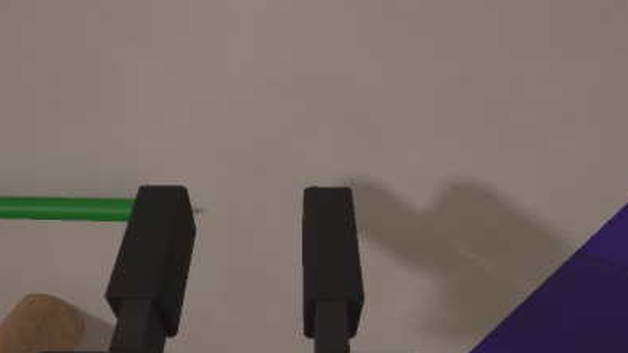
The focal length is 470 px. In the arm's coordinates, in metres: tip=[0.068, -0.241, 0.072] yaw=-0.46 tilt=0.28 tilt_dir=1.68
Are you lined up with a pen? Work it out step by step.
Pen: pixel (36, 207)
Spot straight below the gripper: (276, 136)
Error right in the image ≈ -0.085 m
Error up in the image ≈ -0.033 m
Image right, in the arm's axes = (cos(yaw), sin(yaw)) = (cos(-0.46), sin(-0.46)) = (0.896, -0.444)
Image up, in the arm's axes = (-sin(yaw), cos(yaw)) = (0.444, 0.896)
Move = error right × image right + error up × image up = -0.085 × (0.896, -0.444) + (-0.033) × (0.444, 0.896) = (-0.091, 0.008) m
Target = tip + move = (0.068, -0.241) + (-0.091, 0.008) = (-0.023, -0.233) m
Length of the move = √((-0.091)² + 0.008²) = 0.091 m
Lined up (within 0.02 m)? 0.091 ≥ 0.02, so no
